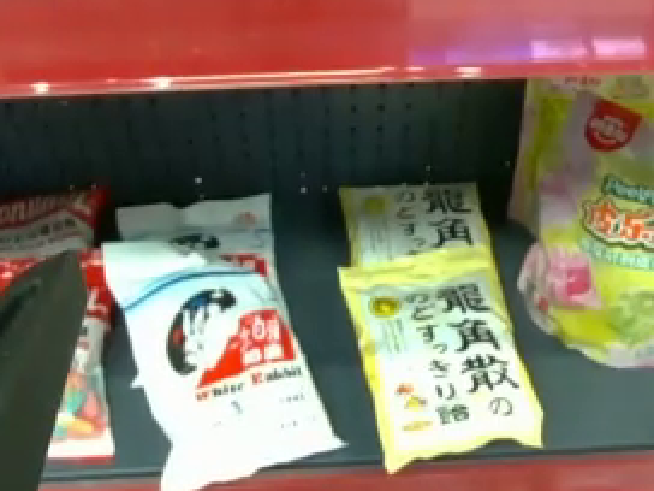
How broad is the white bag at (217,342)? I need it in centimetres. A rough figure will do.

12 centimetres

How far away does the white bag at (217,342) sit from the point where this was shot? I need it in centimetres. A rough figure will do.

58 centimetres

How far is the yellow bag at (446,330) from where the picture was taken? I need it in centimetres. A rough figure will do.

62 centimetres

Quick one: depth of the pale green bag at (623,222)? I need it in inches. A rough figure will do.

22 inches

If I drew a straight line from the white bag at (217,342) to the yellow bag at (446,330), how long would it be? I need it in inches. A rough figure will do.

7 inches

